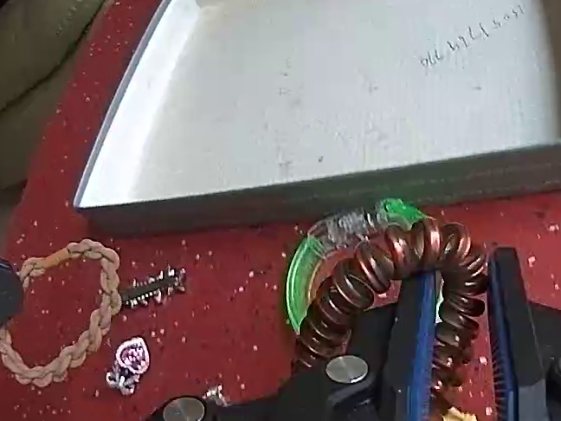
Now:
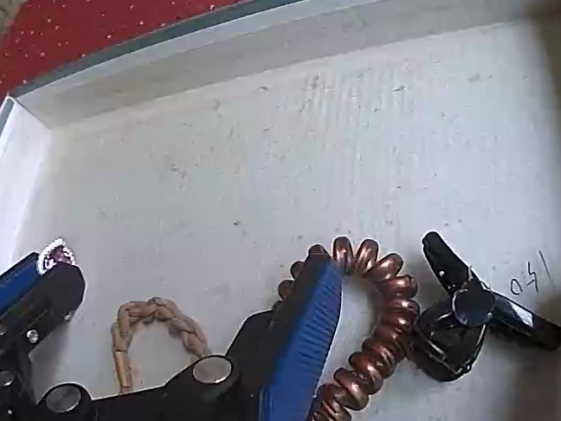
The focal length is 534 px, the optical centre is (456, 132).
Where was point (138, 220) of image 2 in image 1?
[283, 30]
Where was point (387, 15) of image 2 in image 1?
out of view
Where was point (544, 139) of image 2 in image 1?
out of view
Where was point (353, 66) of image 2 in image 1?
out of view
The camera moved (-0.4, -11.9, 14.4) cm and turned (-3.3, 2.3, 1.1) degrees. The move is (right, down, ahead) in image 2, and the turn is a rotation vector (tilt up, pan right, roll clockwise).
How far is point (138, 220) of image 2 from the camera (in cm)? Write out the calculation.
In image 1: (283, 30)
Lens distortion: too large to triangulate
Estimated depth ≈ 18.1 cm
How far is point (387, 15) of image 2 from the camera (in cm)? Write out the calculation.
In image 1: out of view, so can't triangulate
Estimated depth ≈ 18.7 cm
